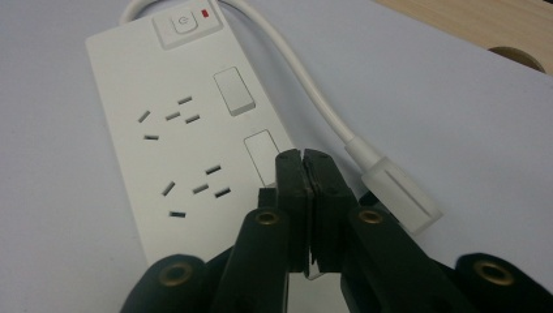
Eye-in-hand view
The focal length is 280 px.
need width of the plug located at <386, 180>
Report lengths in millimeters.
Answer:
For the plug located at <386, 180>, the width is 16 millimeters.
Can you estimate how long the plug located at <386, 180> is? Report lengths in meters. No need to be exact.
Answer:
The real-world length of the plug located at <386, 180> comes to approximately 0.05 meters.
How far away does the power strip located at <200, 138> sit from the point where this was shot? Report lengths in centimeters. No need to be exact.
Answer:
From where the picture was taken, the power strip located at <200, 138> is about 15 centimeters away.
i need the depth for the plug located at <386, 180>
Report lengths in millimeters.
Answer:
From where the picture was taken, the plug located at <386, 180> is about 125 millimeters away.
